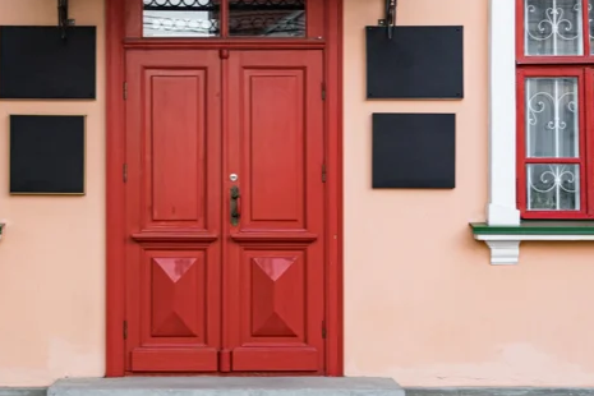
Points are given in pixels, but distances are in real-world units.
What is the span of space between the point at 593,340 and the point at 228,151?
8.28 feet

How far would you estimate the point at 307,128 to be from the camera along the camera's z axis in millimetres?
5621

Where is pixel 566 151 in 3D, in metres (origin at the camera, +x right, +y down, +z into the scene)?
(1.70, -0.30, 5.82)

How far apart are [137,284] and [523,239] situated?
7.81ft

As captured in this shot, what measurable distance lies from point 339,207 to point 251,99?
867mm

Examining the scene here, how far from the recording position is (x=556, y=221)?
18.9 feet

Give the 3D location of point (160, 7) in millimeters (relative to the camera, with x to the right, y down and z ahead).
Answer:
(-857, -1197, 5564)

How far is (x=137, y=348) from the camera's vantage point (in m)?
5.62

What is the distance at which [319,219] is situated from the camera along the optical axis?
567 cm

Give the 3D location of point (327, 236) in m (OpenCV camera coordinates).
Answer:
(0.19, 0.24, 5.67)

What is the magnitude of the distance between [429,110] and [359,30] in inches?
26.0

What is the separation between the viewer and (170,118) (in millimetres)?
5572

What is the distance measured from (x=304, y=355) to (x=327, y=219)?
2.81 ft

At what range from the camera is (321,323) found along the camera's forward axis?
5.70 meters

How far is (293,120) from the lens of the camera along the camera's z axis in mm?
5628

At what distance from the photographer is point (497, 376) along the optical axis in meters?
5.71

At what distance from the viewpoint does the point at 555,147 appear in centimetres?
582

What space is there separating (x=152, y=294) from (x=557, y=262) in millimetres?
2499
